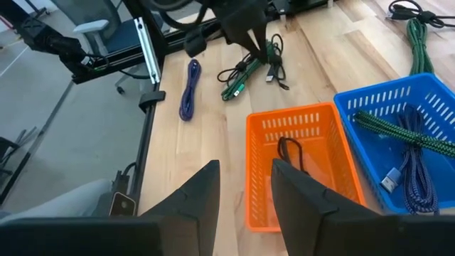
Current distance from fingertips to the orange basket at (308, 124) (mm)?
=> ~227 mm.
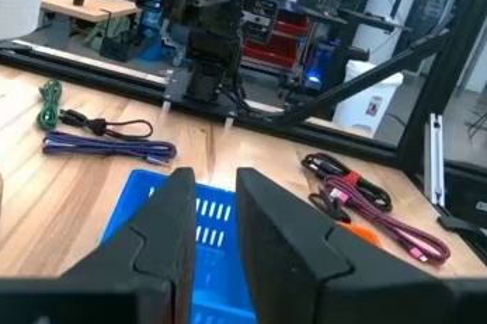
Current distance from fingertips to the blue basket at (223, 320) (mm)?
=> ~192 mm.
